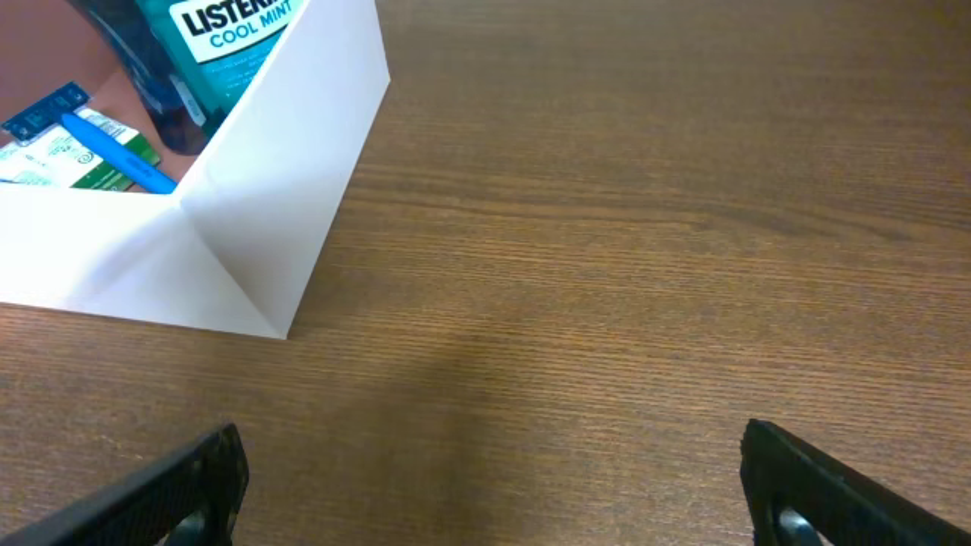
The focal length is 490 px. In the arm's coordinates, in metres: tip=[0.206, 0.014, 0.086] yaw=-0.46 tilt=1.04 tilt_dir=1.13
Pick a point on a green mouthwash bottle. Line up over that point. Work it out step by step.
Green mouthwash bottle: at (217, 35)
Spot straight below the gripper: (486, 524)
Error right in the image ≈ -0.113 m
Error up in the image ≈ 0.173 m
Image right, in the arm's axes = (cos(yaw), sin(yaw)) = (cos(-0.46), sin(-0.46)) = (0.896, -0.444)
Image up, in the arm's axes = (-sin(yaw), cos(yaw)) = (0.444, 0.896)
Move = error right * image right + error up * image up = -0.113 * (0.896, -0.444) + 0.173 * (0.444, 0.896) = (-0.024, 0.205) m
New position = tip + move = (0.206, 0.014) + (-0.024, 0.205) = (0.182, 0.219) m
Distance to move = sqrt((-0.024)^2 + 0.205^2) = 0.206 m
Lined up before the move (within 0.02 m)? 0.206 >= 0.02, so no
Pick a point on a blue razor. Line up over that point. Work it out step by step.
Blue razor: at (52, 112)
Spot straight below the gripper: (486, 524)
Error right in the image ≈ -0.231 m
Error up in the image ≈ 0.188 m
Image right, in the arm's axes = (cos(yaw), sin(yaw)) = (cos(-0.46), sin(-0.46)) = (0.896, -0.444)
Image up, in the arm's axes = (-sin(yaw), cos(yaw)) = (0.444, 0.896)
Move = error right * image right + error up * image up = -0.231 * (0.896, -0.444) + 0.188 * (0.444, 0.896) = (-0.124, 0.271) m
New position = tip + move = (0.206, 0.014) + (-0.124, 0.271) = (0.082, 0.285) m
Distance to move = sqrt((-0.124)^2 + 0.271^2) = 0.298 m
Lined up before the move (within 0.02 m)? 0.298 >= 0.02, so no
